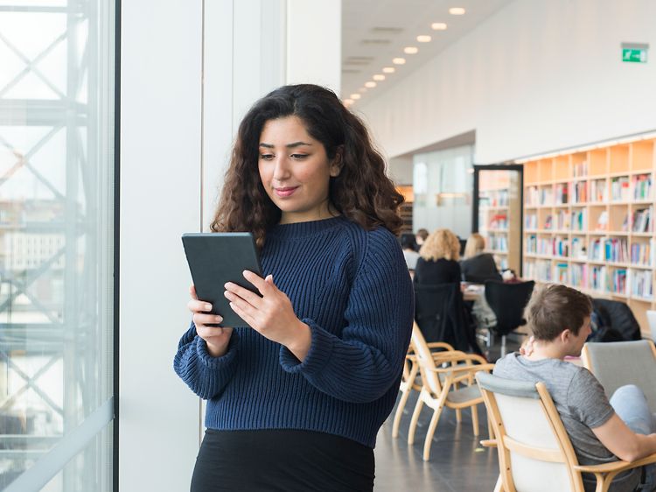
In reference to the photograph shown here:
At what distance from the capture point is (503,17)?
12781 mm

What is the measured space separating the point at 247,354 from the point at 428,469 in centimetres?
378

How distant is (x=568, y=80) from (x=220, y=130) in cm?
884

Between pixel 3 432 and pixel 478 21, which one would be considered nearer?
pixel 3 432

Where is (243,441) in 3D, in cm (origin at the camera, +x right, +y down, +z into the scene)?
(-16, 38, 157)

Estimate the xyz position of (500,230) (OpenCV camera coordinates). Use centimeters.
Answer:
(288, -26, 1350)

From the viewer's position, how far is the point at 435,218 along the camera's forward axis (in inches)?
748

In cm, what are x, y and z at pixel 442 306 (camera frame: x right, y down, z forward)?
(100, 53, 710)

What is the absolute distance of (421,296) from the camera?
23.6 ft

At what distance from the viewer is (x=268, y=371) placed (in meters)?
1.58

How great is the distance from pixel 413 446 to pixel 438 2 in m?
8.19

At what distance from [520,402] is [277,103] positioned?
2078mm

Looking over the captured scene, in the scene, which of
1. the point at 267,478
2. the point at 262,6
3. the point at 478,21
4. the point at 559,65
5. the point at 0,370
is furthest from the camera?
the point at 478,21

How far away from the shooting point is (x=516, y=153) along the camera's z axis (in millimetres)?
12422

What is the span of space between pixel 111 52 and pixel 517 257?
1182 centimetres

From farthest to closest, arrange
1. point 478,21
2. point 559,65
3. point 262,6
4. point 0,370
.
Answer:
1. point 478,21
2. point 559,65
3. point 262,6
4. point 0,370

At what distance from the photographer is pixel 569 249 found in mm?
11156

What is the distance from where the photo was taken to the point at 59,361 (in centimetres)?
138

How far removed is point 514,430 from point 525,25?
963cm

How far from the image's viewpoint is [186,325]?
2.04 m

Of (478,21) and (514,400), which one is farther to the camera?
(478,21)

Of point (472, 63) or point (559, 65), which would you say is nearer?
point (559, 65)

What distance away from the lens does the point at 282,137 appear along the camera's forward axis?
163cm
